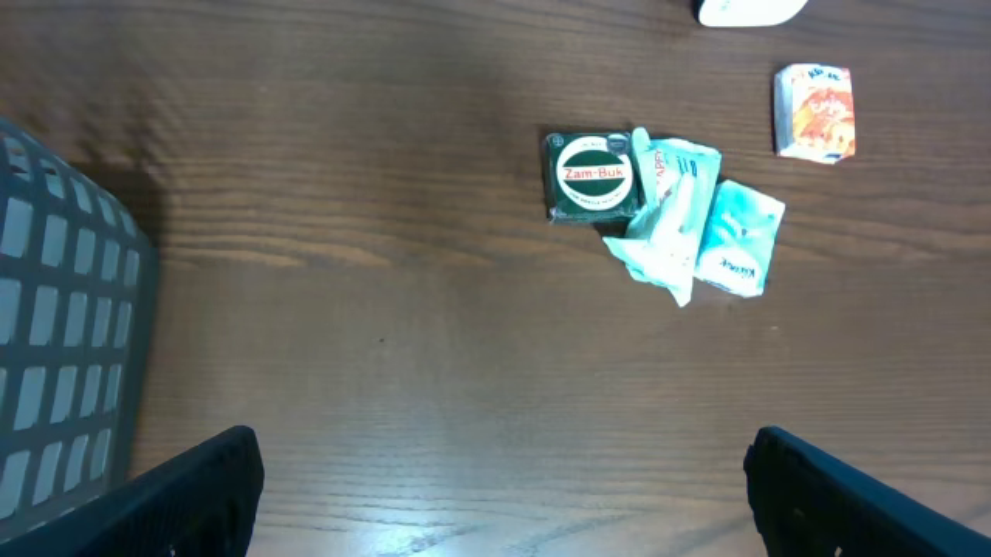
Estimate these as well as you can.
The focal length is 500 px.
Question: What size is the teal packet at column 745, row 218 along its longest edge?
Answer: roughly 7.8 centimeters

